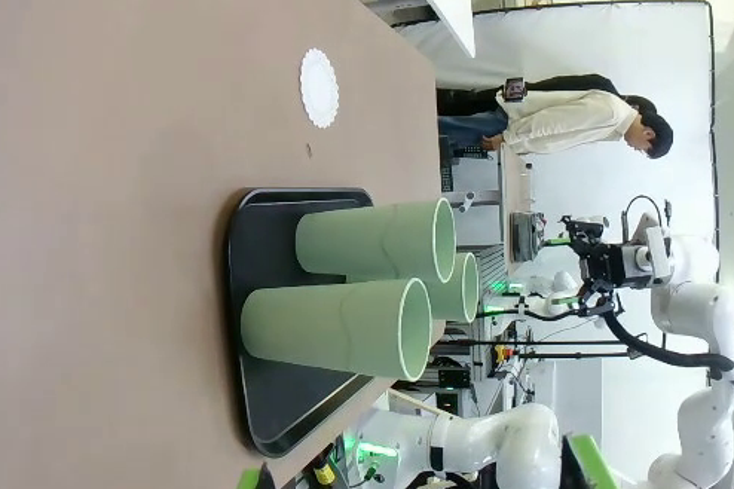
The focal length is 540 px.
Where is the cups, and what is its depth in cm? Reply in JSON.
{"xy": [339, 326], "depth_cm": 41.9}
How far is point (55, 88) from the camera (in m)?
0.264
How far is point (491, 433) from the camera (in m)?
0.963
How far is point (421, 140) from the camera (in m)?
1.109
